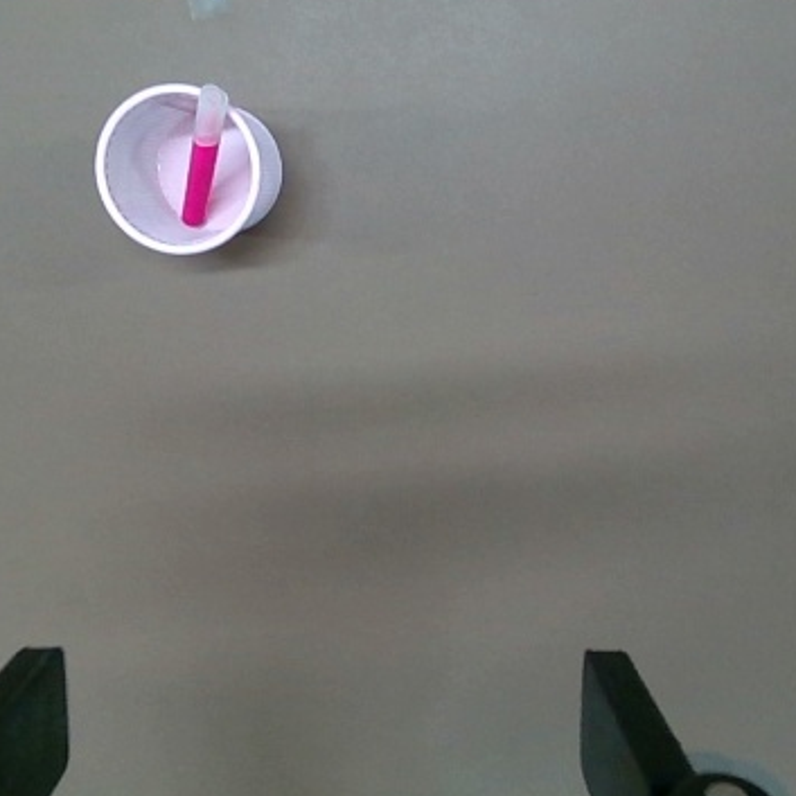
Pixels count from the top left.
how far should the hand go to the side and up or down to be in front of the pink marker near 213,100
Left: 8 centimeters / up: 16 centimeters.

Along the gripper's pointing direction, how far is the fingertip plane from the pink marker near 213,100?
30 centimeters.

